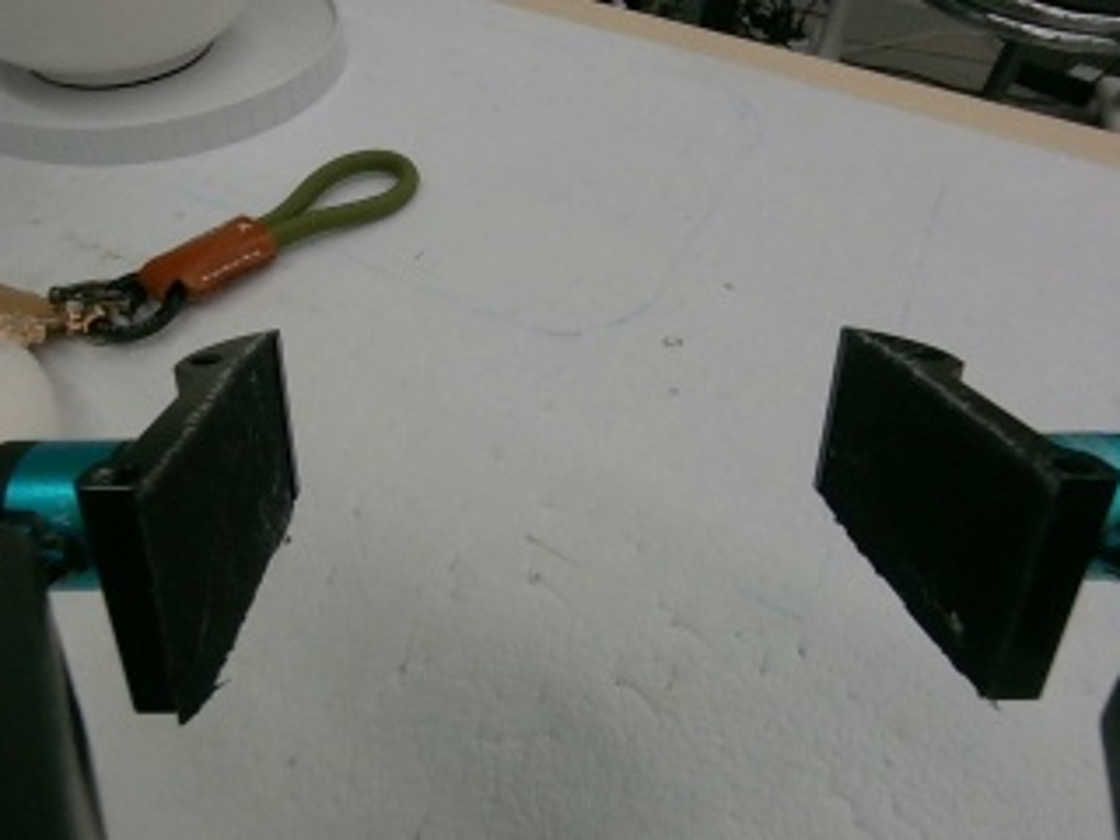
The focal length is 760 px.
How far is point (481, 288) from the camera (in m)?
0.238
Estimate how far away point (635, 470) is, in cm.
19.3
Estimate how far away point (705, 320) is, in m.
0.230
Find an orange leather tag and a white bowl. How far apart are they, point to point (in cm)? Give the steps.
Orange leather tag: at (225, 253), depth ≈ 23.2 cm
White bowl: at (85, 43), depth ≈ 26.5 cm
Difference across the image ≈ 10.2 cm
Depth difference = 26.5 - 23.2 = 3.3 cm
Distance = √(difference across the image² + depth difference²) = √(10.2² + 3.3²) = 10.7 cm
